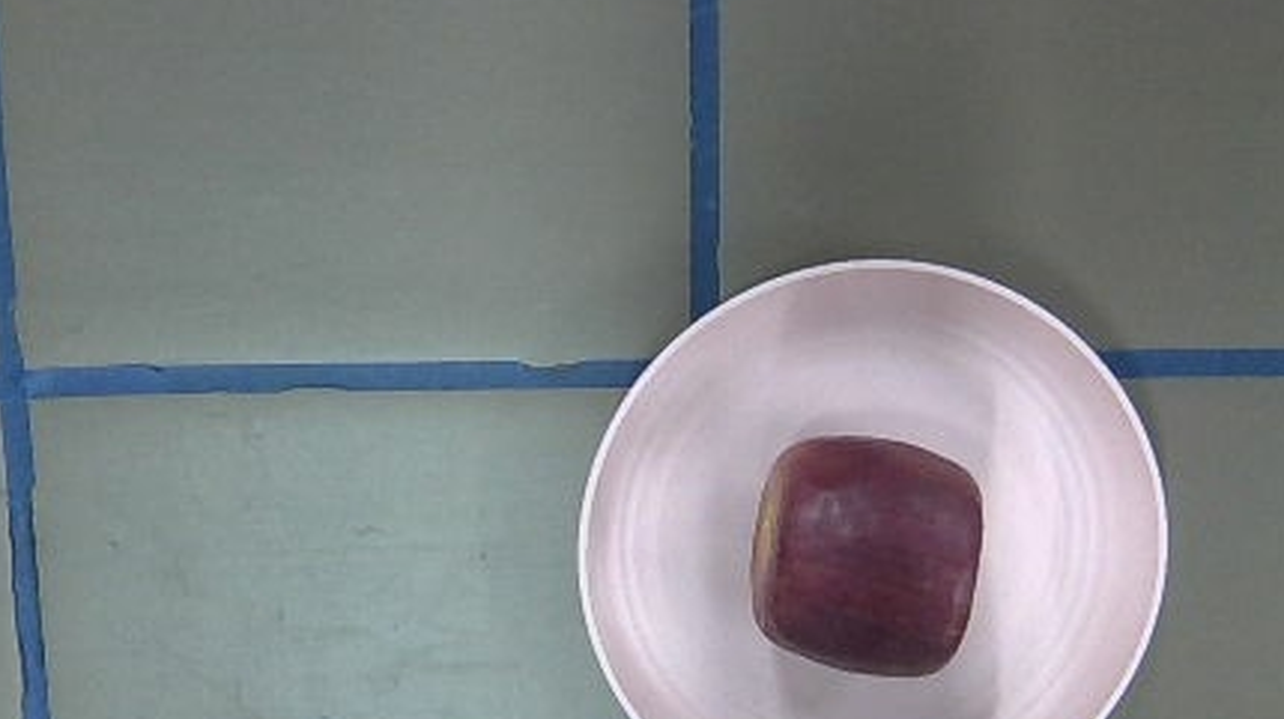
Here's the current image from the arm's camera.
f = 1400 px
Q1. Need depth of the apple located at column 870, row 550 from the camera. I need it in cm. Roughly is fine. Answer in JSON.
A1. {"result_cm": 41}

Q2. Can I get the width of the apple located at column 870, row 550? I need it in cm. Roughly is fine. Answer in JSON.
A2. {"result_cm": 7}

Q3. Tell me the distance between the apple located at column 870, row 550 and the plate located at column 664, row 571. I need it in cm. Roughly is fine. Answer in JSON.
A3. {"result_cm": 10}

